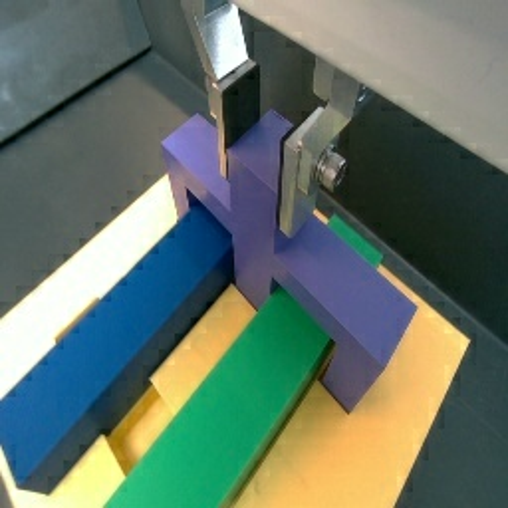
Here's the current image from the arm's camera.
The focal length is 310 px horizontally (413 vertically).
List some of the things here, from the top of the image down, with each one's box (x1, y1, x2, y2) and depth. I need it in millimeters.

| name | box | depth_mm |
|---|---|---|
| light wooden board | [0, 177, 177, 399] | 204 |
| blue block | [0, 204, 232, 494] | 160 |
| green block | [327, 214, 383, 268] | 195 |
| light wooden board | [236, 268, 468, 508] | 166 |
| light wooden board | [151, 286, 256, 415] | 190 |
| green block | [107, 290, 331, 508] | 143 |
| light wooden board | [107, 387, 175, 474] | 197 |

